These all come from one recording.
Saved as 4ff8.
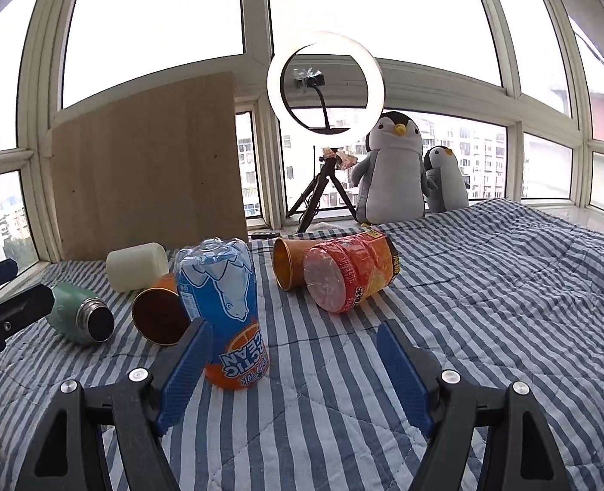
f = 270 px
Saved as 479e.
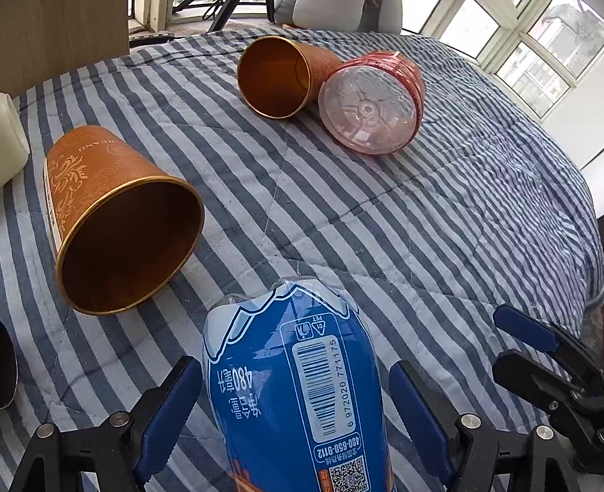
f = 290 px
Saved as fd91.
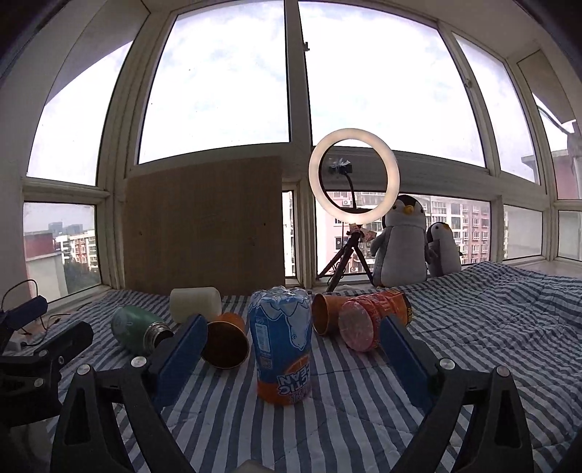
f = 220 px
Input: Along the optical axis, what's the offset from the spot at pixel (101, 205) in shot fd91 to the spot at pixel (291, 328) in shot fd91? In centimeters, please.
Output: Roughly -40.4 centimeters.
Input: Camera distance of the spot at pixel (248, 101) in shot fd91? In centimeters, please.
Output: Roughly 63.9 centimeters.
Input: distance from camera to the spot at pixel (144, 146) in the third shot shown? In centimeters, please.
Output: Roughly 64.9 centimeters.
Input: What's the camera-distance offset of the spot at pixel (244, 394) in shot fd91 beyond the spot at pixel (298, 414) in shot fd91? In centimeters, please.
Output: Roughly 3.2 centimeters.
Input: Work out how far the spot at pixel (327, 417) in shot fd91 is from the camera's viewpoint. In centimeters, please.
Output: Roughly 17.8 centimeters.
